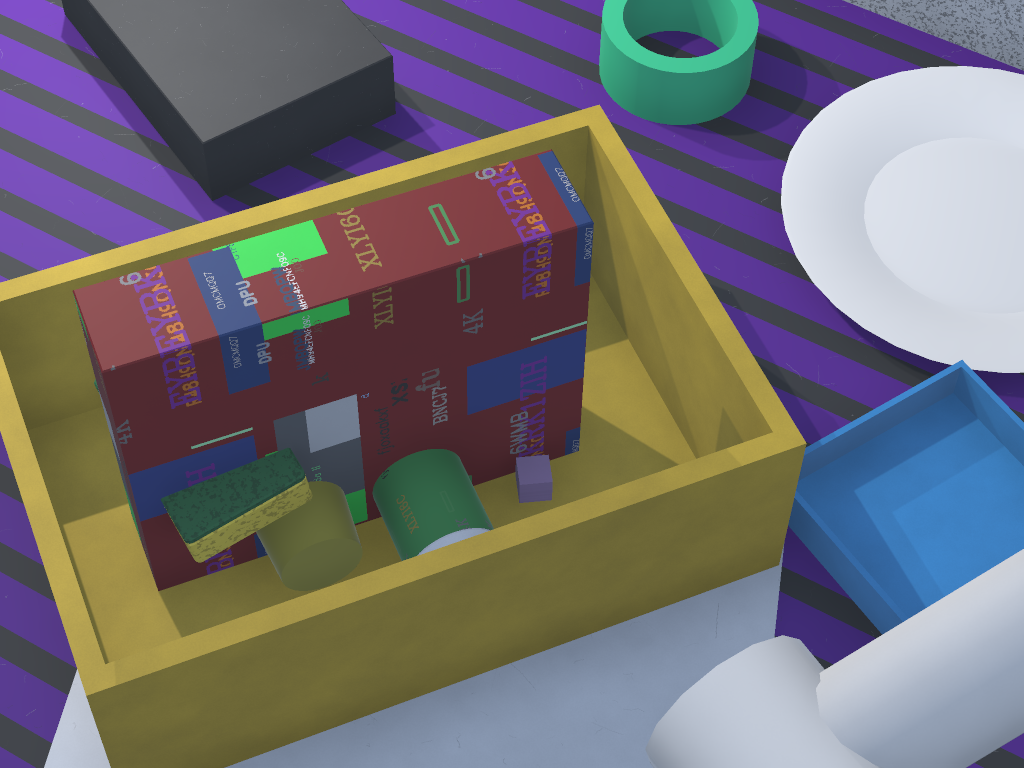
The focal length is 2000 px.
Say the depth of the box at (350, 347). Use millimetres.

1002 millimeters

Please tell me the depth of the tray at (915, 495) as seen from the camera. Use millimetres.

1150 millimeters

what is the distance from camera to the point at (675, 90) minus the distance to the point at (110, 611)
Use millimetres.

202 millimeters

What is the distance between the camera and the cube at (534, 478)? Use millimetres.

1130 millimeters

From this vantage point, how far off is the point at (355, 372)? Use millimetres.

1020 millimeters

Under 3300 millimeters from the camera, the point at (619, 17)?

yes

